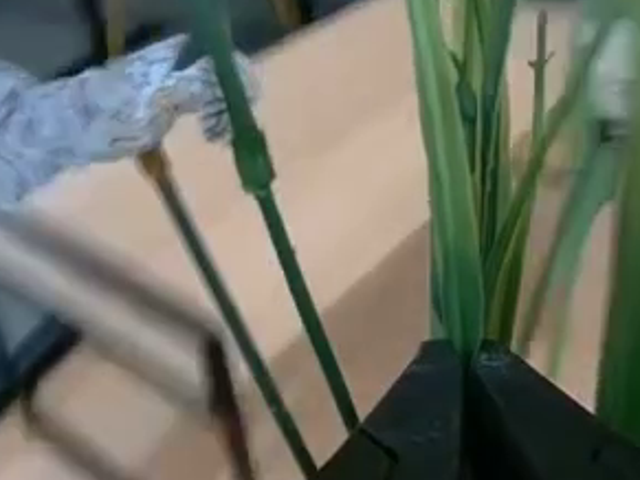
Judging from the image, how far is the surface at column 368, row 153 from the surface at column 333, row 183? 0.033 m
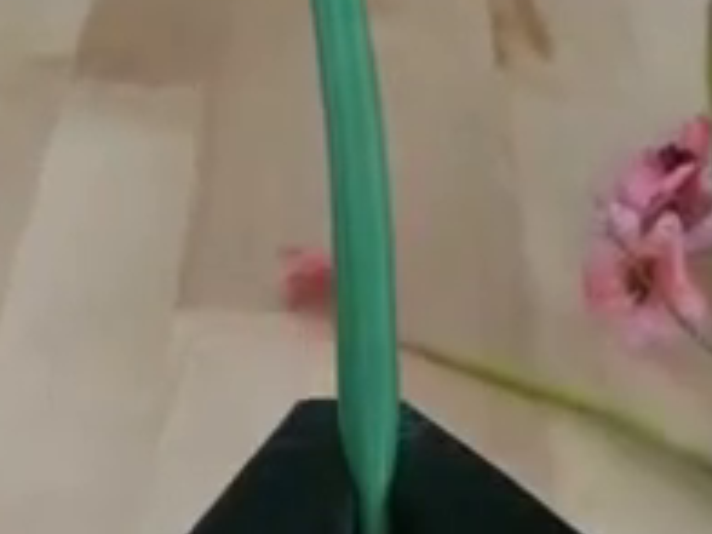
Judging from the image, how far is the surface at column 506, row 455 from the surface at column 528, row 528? 0.211 m
